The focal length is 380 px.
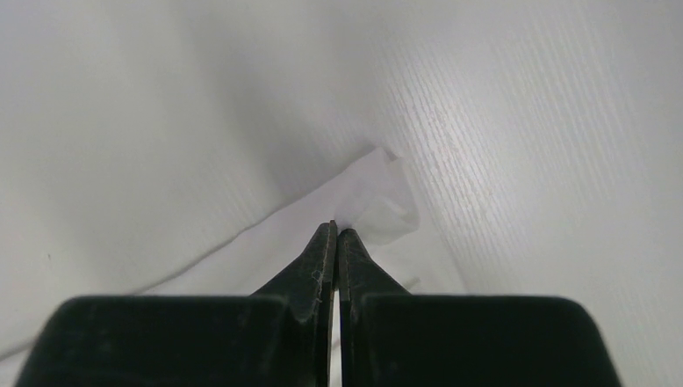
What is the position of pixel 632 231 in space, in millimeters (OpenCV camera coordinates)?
(184, 24, 236)

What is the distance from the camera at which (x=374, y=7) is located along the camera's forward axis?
206mm

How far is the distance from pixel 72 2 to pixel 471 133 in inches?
9.18

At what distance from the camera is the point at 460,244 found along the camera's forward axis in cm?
23.7

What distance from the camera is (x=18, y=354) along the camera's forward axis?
0.820 ft

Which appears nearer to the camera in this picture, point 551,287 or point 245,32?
point 245,32

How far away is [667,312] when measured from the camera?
0.249m

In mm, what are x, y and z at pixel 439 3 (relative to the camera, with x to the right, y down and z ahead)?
(53, -103, 206)

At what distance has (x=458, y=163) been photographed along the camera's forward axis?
225mm

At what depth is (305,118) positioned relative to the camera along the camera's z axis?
0.219 m

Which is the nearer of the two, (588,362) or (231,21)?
(588,362)

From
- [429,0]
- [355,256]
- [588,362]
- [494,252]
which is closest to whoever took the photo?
[588,362]

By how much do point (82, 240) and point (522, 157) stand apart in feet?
0.897

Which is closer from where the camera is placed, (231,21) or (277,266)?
(231,21)

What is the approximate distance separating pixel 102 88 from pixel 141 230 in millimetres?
85

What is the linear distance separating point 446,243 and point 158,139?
0.184 meters

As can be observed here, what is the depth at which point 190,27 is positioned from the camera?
8.18 inches

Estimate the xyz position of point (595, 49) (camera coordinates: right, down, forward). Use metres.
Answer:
(0.144, -0.081, 0.211)

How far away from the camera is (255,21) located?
0.207 metres

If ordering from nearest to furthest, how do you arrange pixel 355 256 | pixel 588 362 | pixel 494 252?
1. pixel 588 362
2. pixel 355 256
3. pixel 494 252

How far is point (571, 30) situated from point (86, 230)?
30.8 cm

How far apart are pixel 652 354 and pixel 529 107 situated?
0.638 feet

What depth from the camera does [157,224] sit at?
0.232m
